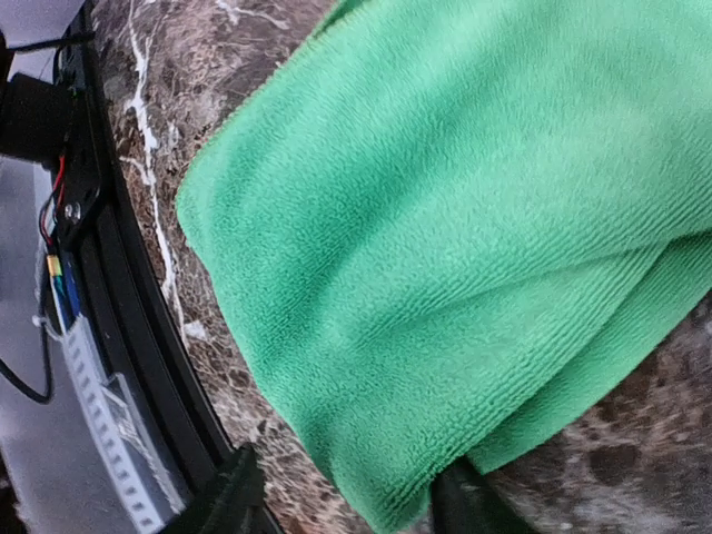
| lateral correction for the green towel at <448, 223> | right |
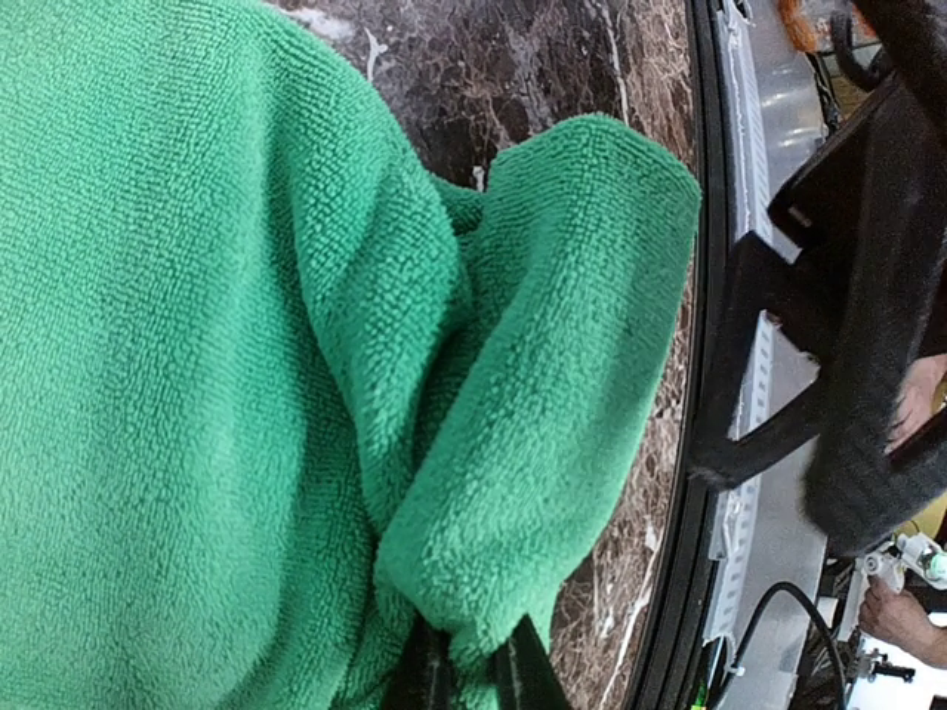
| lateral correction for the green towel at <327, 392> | left |
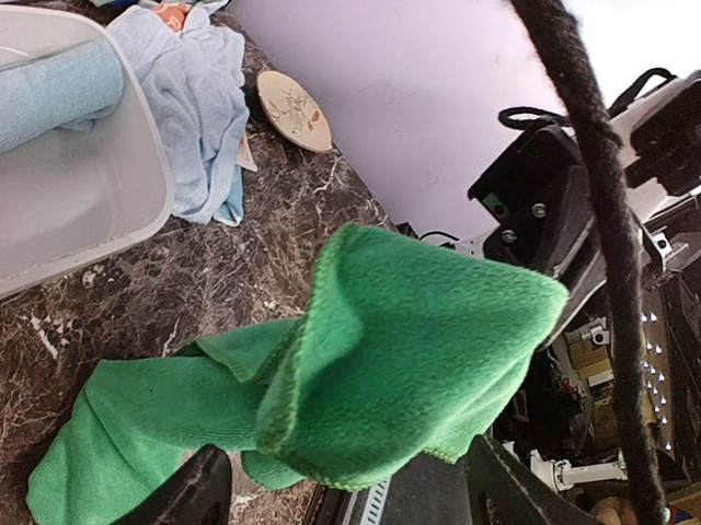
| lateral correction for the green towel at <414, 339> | right |
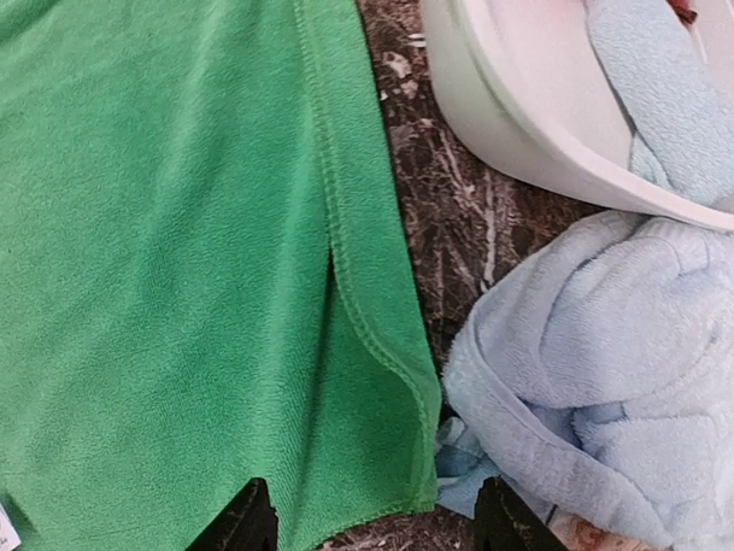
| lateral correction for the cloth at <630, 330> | right |
